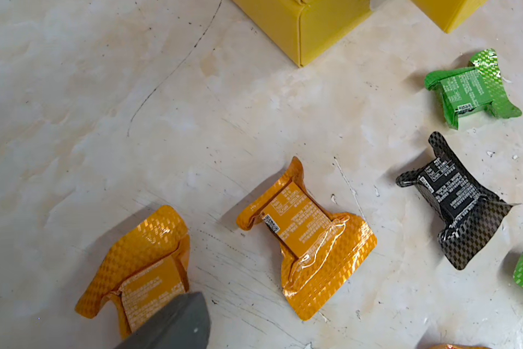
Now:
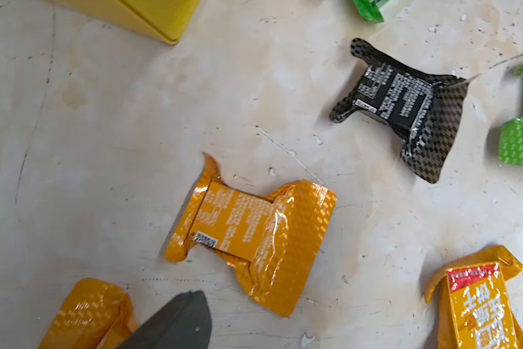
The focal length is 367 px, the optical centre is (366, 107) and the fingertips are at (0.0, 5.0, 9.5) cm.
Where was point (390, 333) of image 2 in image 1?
out of view
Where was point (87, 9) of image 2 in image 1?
[254, 14]
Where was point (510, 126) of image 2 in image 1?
out of view
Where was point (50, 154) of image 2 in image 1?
[173, 99]
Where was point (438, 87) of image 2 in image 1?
[483, 198]
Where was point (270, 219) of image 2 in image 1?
[323, 233]
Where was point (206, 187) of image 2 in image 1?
[285, 183]
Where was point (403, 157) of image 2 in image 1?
[439, 238]
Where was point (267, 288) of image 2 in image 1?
[296, 288]
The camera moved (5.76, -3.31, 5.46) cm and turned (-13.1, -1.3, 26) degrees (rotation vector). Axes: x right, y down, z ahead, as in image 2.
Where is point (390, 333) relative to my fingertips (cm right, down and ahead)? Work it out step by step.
Same point in image 1: out of view, so can't triangulate
Depth by eye ≈ 20.7 cm
Right of the camera ≈ 1.3 cm
Down from the camera ≈ 12.0 cm
From the fingertips = (right, down, depth) - fingertips = (1.3, 12.0, 20.7) - (0.0, 5.0, 9.5) = (1.3, 7.0, 11.2) cm
Between the fingers? no
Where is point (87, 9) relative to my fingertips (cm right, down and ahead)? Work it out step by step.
Same point in image 1: (254, 14)
Lens distortion: small
Without the rotation = (254, 14) rotated by (13.1, 1.3, -26) degrees = (205, -15)
Disparity in x = 205 - 87 = 118 px
Pixels from centre = 205 - 366 = -161 px
Depth = (focal length · move right - pixels from centre · move ahead) / disparity = (367 · 5.76 - (-161) · 5.46) / 118 = (2113.92 - (-879.06)) / 118 = 2992.98 / 118 = 25.4 cm
Right of the camera ≈ -19.5 cm
Down from the camera ≈ -6.4 cm
From the fingertips = (right, down, depth) - fingertips = (-19.5, -6.4, 25.4) - (0.0, 5.0, 9.5) = (-19.5, -11.4, 15.9) cm
Between the fingers? no
